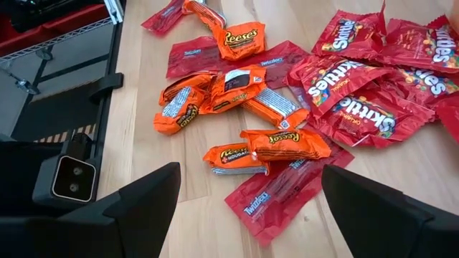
Prompt: Gripper needs to face the red packet near (267,201). What's the shift across and up/down?
Response: Move 2.1 centimetres to the right and 7.1 centimetres down.

Prompt: Left/right offset of the orange candy wrapper near (275,144) with respect to the end effector?
Response: 2.7 centimetres to the right, more or less.

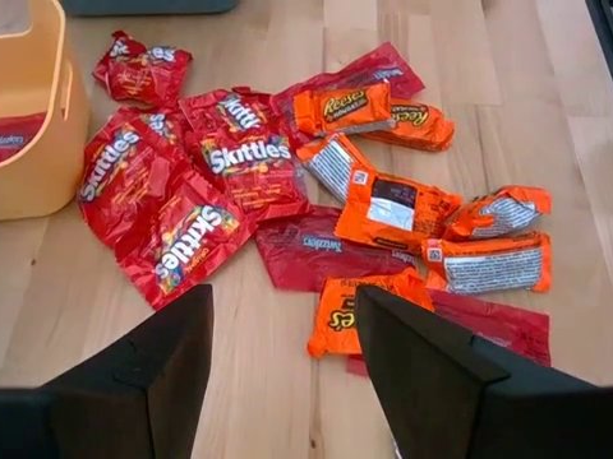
Prompt: Gripper needs to face the orange bin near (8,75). What's the shift across and up/down?
Response: Move 20.0 centimetres to the left and 6.2 centimetres up.

Prompt: Left/right offset of the orange packet near (505,263) with respect to the end effector?
Response: 14.3 centimetres to the right, more or less.

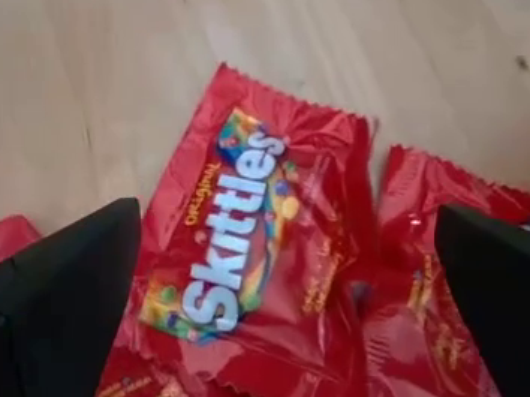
Prompt: Gripper needs to face the red packet near (261,223). What's the shift across and up/down?
Response: Move 0.6 centimetres to the left and 1.2 centimetres down.

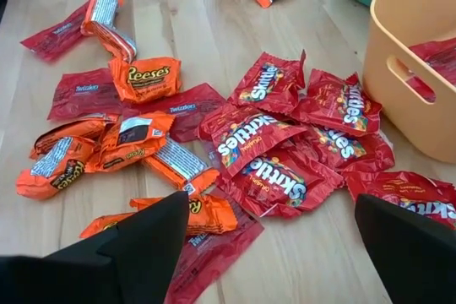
Prompt: Gripper needs to face the orange bin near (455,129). What's the shift across and up/down?
Response: Move 13.1 centimetres to the right and 0.6 centimetres up.

